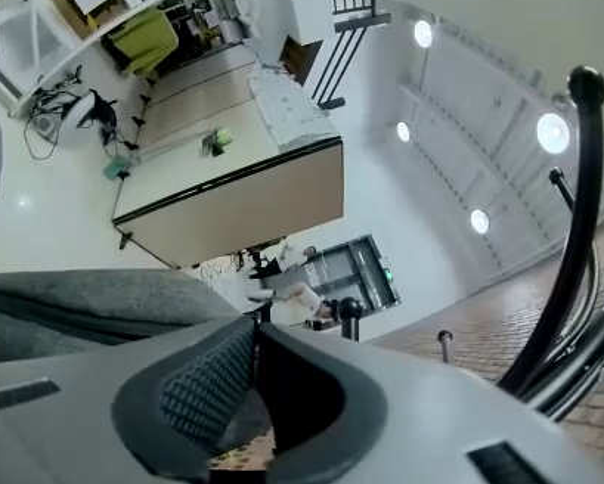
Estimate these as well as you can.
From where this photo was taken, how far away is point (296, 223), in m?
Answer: 1.914
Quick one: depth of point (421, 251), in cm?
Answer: 497.1
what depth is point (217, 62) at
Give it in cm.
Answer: 213.5
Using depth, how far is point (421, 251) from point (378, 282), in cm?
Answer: 122.0
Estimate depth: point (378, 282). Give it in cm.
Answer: 495.9
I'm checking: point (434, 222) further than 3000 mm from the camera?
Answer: Yep
